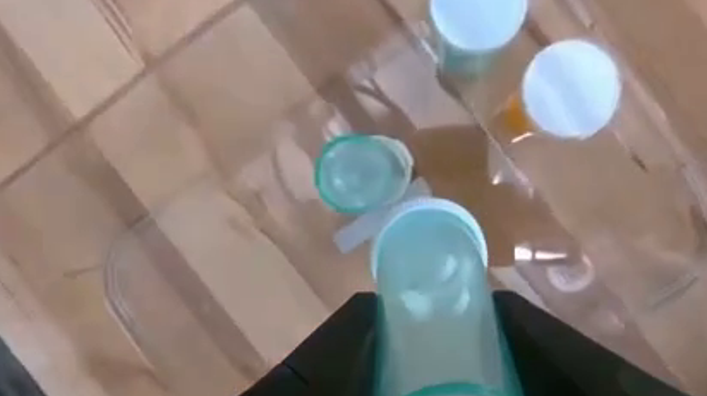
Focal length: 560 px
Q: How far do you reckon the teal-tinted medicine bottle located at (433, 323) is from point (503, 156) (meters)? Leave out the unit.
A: 0.135
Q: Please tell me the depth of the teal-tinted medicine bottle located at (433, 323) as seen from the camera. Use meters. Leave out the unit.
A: 0.094
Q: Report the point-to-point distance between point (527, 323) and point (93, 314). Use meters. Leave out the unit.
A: 0.227
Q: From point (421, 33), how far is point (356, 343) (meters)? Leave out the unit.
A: 0.164
